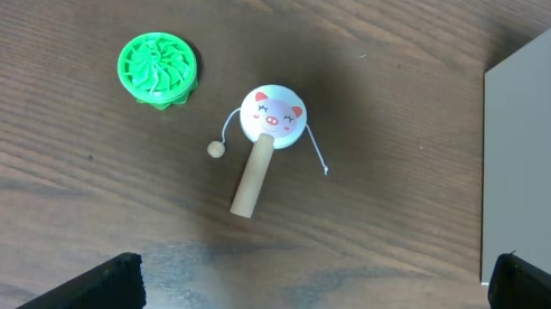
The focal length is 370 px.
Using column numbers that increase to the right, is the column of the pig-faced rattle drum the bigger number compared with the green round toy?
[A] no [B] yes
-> B
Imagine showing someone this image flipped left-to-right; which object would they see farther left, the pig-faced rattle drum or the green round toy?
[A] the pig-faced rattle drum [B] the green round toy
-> A
